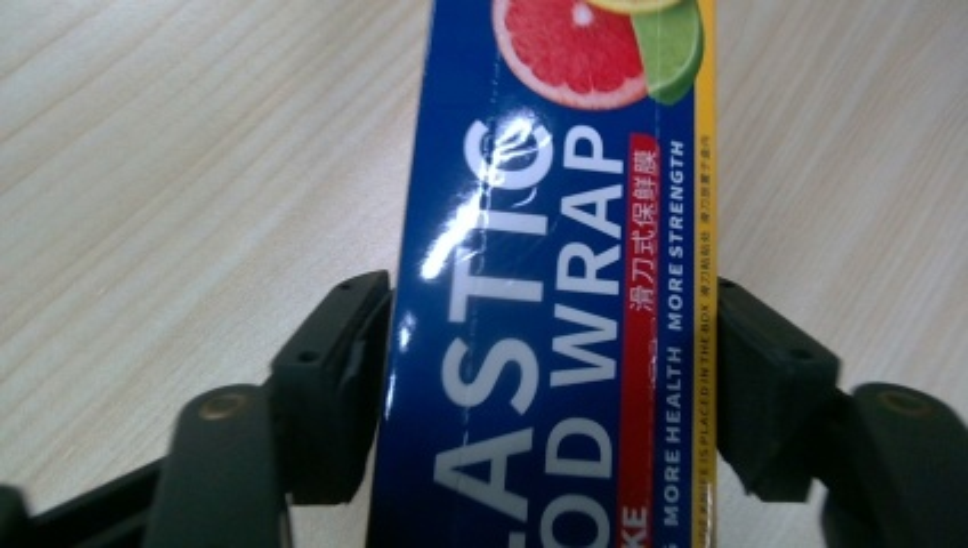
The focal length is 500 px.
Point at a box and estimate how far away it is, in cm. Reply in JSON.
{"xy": [546, 441], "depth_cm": 6.5}
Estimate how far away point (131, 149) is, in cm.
12.2
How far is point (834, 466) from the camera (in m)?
0.064
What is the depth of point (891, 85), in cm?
15.0
